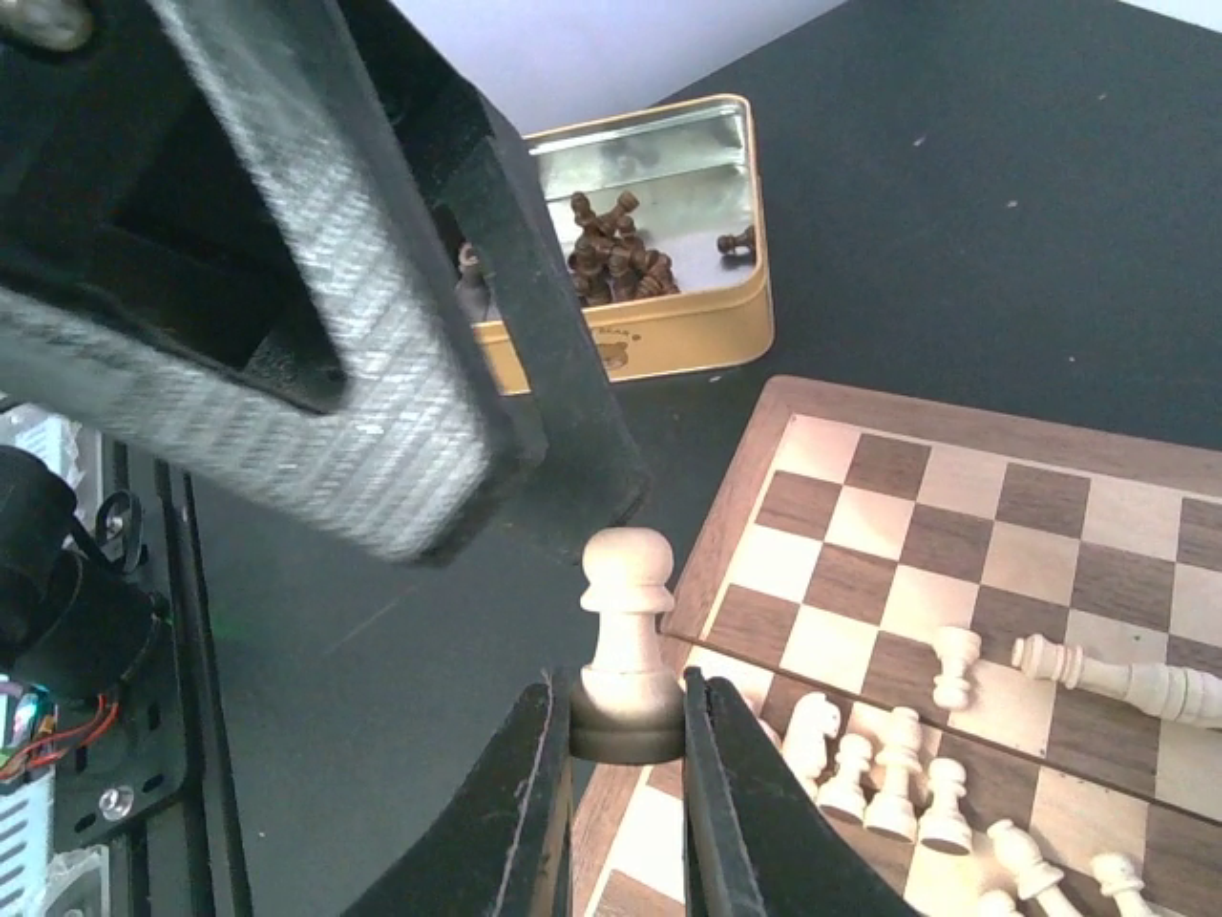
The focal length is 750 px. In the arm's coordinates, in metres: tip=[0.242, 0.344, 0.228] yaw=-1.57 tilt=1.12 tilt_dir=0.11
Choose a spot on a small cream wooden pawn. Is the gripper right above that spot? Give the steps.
Small cream wooden pawn: pixel (625, 696)
Where the gripper would land: (624, 720)
Offset right in the image ≈ 0.003 m
Offset up in the image ≈ 0.000 m
Image right, in the arm's axes = (cos(yaw), sin(yaw)) = (cos(-1.57), sin(-1.57)) = (0.001, -1.000)
Image up, in the arm's axes = (-sin(yaw), cos(yaw)) = (1.000, 0.001)
Move = offset right · image right + offset up · image up = 0.003 · (0.001, -1.000) + 0.000 · (1.000, 0.001) = (0.000, -0.003) m
New position = tip + move = (0.242, 0.344) + (0.000, -0.003) = (0.242, 0.341) m
Length of the move = √(0.000² + (-0.003)²) = 0.003 m
Lined up (within 0.02 m)? 0.003 < 0.02, so yes
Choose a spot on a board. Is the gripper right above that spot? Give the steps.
Board: pixel (875, 520)
Where the gripper would land: (624, 720)
Offset right in the image ≈ 0.066 m
Offset up in the image ≈ 0.140 m
Image right, in the arm's axes = (cos(yaw), sin(yaw)) = (cos(-1.57), sin(-1.57)) = (0.001, -1.000)
Image up, in the arm's axes = (-sin(yaw), cos(yaw)) = (1.000, 0.001)
Move = offset right · image right + offset up · image up = 0.066 · (0.001, -1.000) + 0.140 · (1.000, 0.001) = (0.140, -0.066) m
New position = tip + move = (0.242, 0.344) + (0.140, -0.066) = (0.382, 0.278) m
Length of the move = √(0.140² + (-0.066)²) = 0.155 m
Lined up (within 0.02 m)? 0.155 ≥ 0.02, so no
